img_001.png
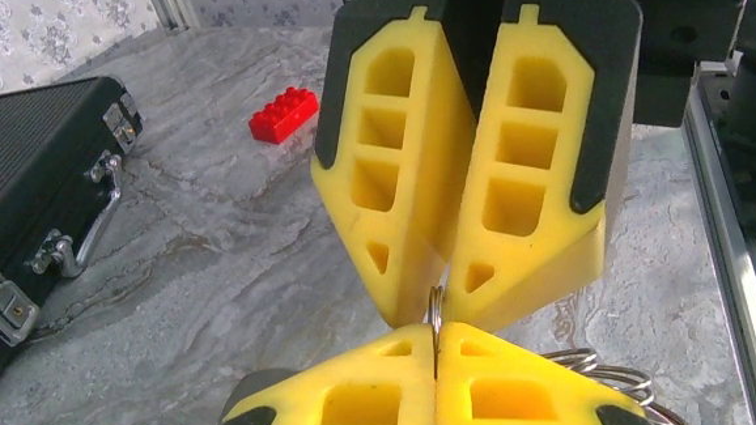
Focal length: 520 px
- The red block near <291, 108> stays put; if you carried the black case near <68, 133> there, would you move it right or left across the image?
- Right.
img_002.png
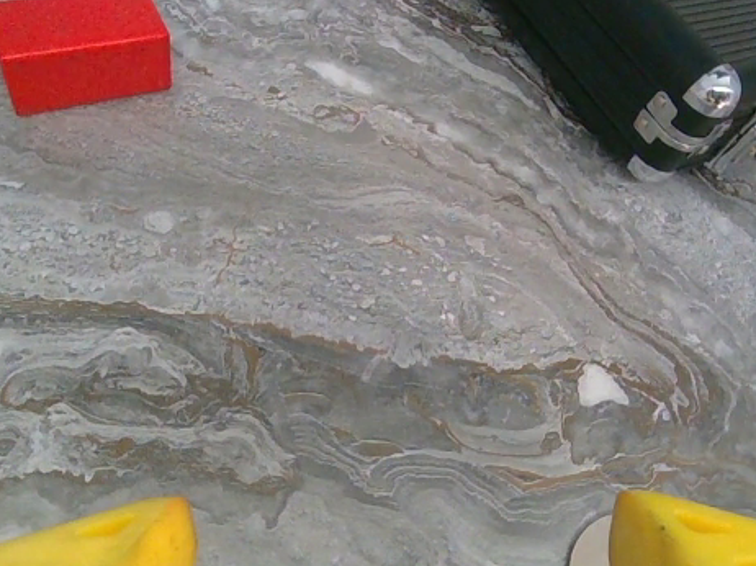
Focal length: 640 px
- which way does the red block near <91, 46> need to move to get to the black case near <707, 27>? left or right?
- Right.
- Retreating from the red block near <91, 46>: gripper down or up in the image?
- Down.
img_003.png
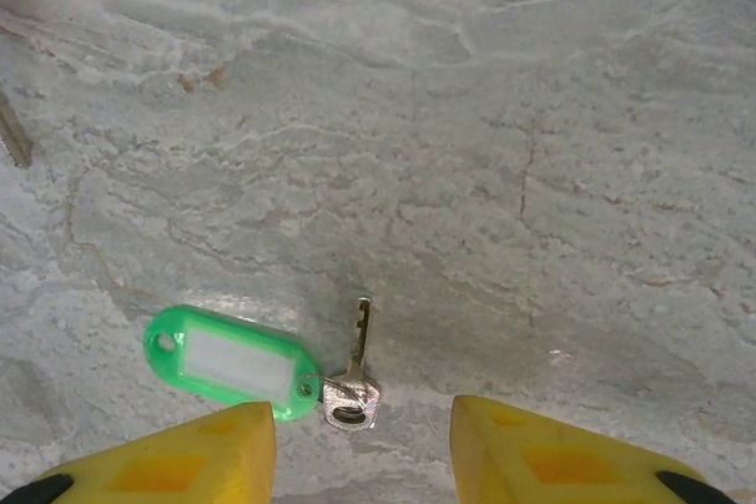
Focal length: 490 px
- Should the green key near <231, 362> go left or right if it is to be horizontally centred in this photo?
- Right.
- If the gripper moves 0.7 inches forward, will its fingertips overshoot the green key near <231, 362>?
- No.
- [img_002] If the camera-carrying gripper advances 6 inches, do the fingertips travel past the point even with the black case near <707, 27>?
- No.
